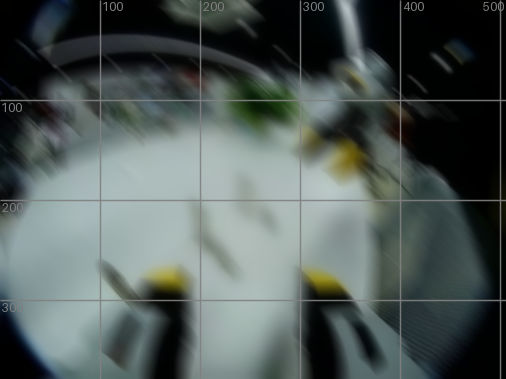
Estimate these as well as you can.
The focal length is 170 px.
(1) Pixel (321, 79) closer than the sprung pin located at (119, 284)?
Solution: no
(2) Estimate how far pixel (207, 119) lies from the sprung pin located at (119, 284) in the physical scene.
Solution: roughly 2.17 m
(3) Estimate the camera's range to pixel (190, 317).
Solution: Roughly 0.12 m.
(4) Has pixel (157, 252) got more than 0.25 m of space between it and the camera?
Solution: no
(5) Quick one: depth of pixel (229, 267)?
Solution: Somewhere near 0.18 m.
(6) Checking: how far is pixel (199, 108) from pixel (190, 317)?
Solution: I get 6.51 m.
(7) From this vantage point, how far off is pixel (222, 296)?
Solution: It's roughly 0.15 m from the lens.
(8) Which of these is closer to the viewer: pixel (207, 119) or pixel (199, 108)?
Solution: Pixel (207, 119) sits closer.
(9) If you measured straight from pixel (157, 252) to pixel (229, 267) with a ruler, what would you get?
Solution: It's about 0.09 m.
